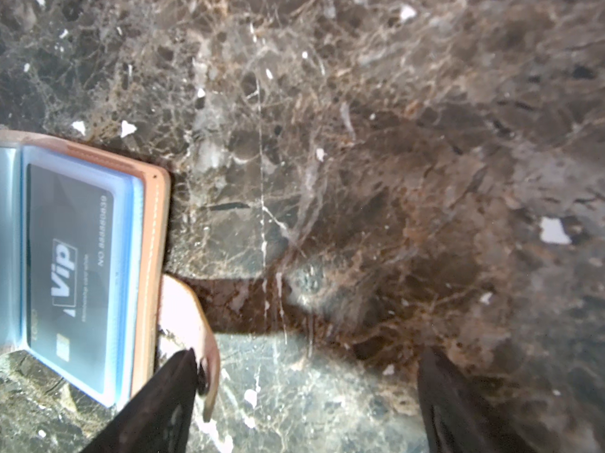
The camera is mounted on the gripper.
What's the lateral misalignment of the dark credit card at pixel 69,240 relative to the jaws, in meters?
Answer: Lining my fingers up with the dark credit card at pixel 69,240 takes a sideways move of 0.098 meters left.
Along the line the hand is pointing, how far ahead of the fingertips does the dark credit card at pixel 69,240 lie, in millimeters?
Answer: For the fingertips to be even with the dark credit card at pixel 69,240, the arm must advance 42 millimeters.
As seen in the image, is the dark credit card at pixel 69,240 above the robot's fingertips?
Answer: Yes.
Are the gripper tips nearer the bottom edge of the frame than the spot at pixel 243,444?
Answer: No.
